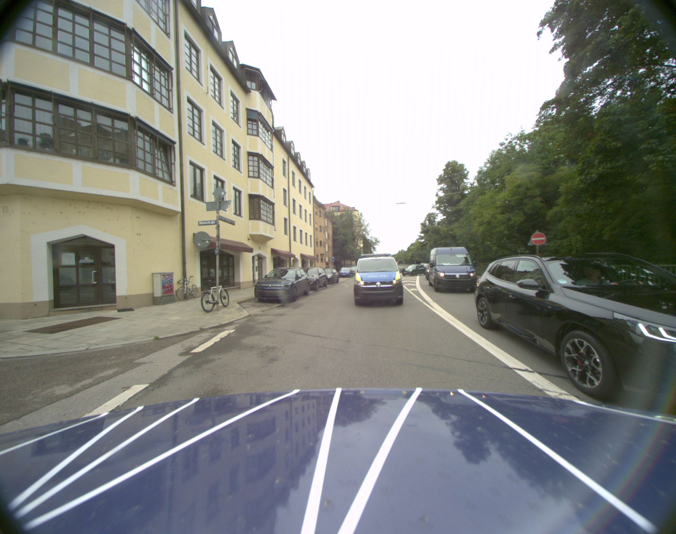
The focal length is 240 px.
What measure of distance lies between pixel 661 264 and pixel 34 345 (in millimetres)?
24110

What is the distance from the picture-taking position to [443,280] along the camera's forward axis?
12279mm

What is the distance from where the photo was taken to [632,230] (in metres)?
13.2

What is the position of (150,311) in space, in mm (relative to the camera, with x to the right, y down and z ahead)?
(-7221, 1597, 9088)

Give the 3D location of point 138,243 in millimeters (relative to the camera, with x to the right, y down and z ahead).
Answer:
(-7695, -986, 9114)

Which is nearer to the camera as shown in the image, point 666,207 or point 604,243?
point 666,207

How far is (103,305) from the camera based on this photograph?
864 centimetres

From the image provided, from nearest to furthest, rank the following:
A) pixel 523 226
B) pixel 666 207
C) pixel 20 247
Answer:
pixel 20 247
pixel 666 207
pixel 523 226

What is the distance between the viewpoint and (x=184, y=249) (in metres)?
11.3

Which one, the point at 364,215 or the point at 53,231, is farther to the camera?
the point at 364,215

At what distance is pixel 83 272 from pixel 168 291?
8.41 ft

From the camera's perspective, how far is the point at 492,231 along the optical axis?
20.1 meters

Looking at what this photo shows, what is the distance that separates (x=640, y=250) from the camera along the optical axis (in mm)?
12723

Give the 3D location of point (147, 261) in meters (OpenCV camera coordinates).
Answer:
(-7.63, -0.32, 9.45)

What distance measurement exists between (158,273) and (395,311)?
9.78 m

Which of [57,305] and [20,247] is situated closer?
[20,247]

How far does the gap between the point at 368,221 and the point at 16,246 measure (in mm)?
63322

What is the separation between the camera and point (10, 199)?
721 cm

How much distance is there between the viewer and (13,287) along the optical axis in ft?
23.8

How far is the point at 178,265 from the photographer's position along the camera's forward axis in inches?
431

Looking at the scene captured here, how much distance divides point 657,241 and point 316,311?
17.4 metres

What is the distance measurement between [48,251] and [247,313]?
6.53 meters

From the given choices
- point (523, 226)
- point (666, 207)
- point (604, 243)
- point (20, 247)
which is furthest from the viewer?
point (523, 226)
